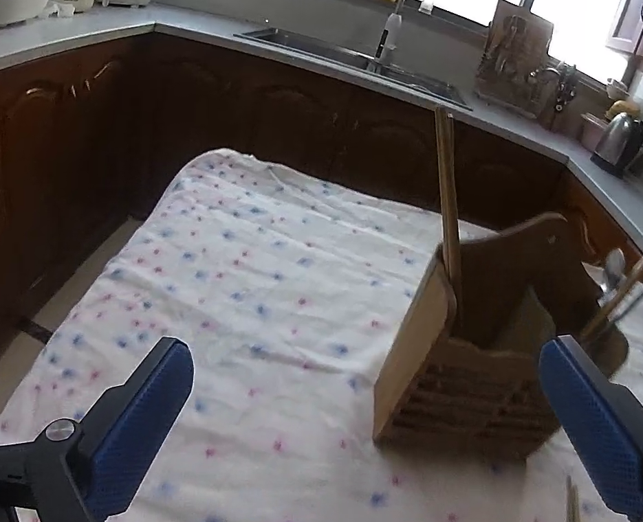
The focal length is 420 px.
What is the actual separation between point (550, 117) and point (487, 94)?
0.922ft

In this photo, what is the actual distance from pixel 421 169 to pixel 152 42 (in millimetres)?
987

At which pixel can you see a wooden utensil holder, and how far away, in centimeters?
(467, 371), 24.2 centimeters

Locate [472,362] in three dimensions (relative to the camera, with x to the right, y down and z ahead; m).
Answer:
(0.089, 0.063, 0.238)

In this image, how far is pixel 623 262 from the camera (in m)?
0.260

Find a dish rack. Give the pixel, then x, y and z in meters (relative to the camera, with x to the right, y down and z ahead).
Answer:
(518,58), at (0.744, -0.765, 1.350)

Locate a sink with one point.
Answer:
(360, 60)

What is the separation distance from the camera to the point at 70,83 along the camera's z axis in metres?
0.888

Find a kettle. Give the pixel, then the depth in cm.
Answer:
(618, 141), 115.3 cm

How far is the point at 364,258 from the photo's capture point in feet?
1.583

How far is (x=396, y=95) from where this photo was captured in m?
1.169

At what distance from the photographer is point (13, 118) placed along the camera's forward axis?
2.395 feet

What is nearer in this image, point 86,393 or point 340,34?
point 86,393

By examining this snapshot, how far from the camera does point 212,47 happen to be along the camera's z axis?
3.820ft

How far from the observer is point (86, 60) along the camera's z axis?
2.999 feet

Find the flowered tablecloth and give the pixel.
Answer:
[250,285]

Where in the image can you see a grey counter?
(195, 20)

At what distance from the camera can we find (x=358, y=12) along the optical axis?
1.558 meters

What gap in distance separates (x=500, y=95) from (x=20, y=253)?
1.725 meters

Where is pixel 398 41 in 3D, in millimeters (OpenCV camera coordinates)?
(312, -924, 1592)

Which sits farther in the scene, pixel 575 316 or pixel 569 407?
pixel 575 316

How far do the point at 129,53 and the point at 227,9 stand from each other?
75.1cm
